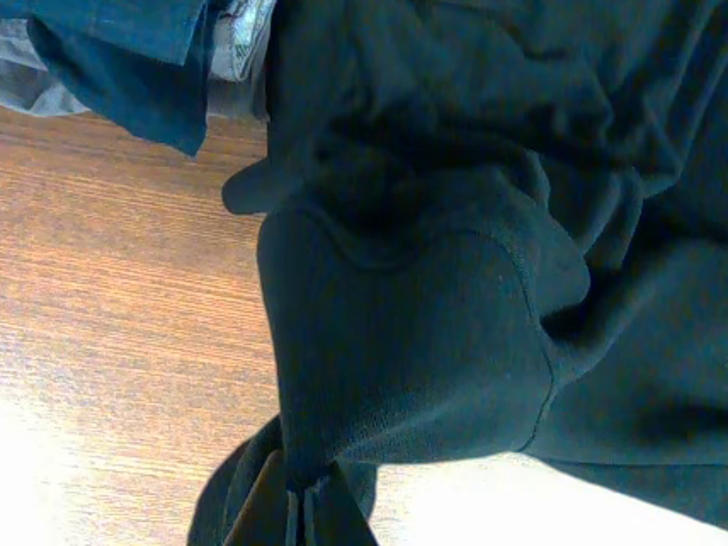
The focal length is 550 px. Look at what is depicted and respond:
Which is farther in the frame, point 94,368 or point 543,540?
point 543,540

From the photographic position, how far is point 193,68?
0.264 metres

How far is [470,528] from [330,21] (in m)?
0.312

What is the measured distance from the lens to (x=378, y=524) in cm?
33.2

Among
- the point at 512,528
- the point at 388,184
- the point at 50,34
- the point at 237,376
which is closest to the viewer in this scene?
the point at 50,34

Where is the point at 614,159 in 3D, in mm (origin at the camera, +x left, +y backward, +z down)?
(-149, -347, -68)

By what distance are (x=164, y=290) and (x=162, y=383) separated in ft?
0.181

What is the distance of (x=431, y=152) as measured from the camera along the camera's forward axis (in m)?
0.318

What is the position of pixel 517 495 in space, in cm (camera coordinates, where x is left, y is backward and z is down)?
(-9.4, -34.7, 13.7)

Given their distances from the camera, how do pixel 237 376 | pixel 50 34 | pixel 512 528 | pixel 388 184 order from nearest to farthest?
pixel 50 34 < pixel 388 184 < pixel 237 376 < pixel 512 528

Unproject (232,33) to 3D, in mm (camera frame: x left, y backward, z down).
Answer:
(69, -284, -125)

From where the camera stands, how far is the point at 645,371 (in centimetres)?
34.6

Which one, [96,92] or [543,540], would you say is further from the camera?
[543,540]

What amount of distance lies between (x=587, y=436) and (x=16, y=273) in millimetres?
349

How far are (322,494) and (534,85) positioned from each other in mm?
322

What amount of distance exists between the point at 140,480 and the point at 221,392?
0.231 feet

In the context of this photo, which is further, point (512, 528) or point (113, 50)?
point (512, 528)

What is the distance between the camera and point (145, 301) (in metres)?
0.314

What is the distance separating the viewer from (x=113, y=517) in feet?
1.006

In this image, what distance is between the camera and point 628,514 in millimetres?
358

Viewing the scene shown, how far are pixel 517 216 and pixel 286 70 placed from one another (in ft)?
0.508

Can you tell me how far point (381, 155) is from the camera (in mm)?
309

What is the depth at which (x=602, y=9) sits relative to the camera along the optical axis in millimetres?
353
